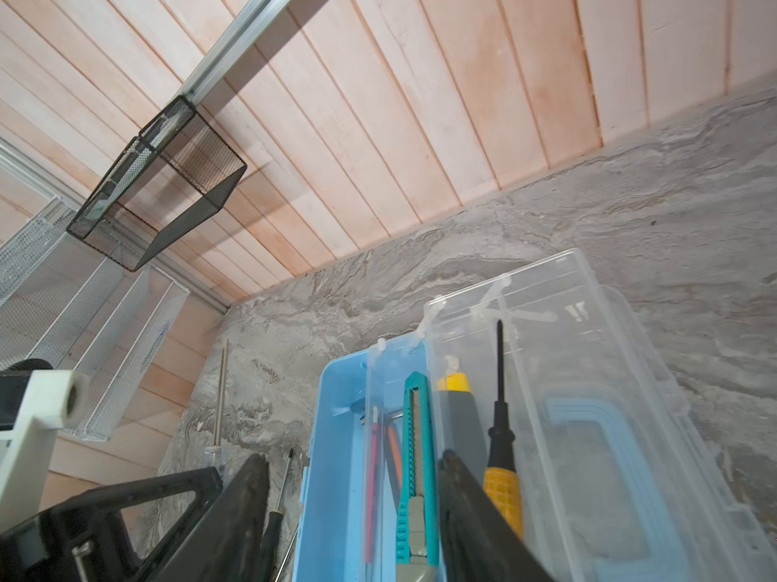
If the yellow handle at [500, 483] were packed so it is in the same image column as the dark-handled screwdriver at [273, 542], would that mean pushing it left? Yes
Going straight to the dark-handled screwdriver at [273, 542] from the yellow handle at [500, 483], does the wrist move toward the image's right or left side? Left
